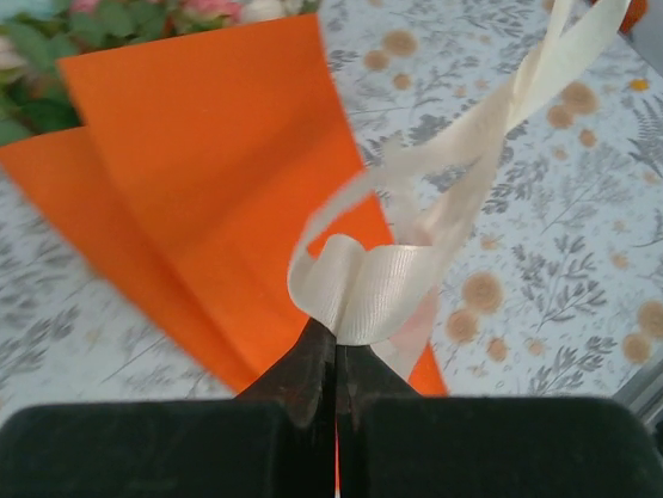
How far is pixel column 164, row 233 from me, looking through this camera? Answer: approximately 34.9 cm
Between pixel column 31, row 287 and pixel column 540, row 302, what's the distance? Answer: approximately 46.7 cm
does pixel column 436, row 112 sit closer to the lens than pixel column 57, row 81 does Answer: no
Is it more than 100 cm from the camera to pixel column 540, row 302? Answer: no
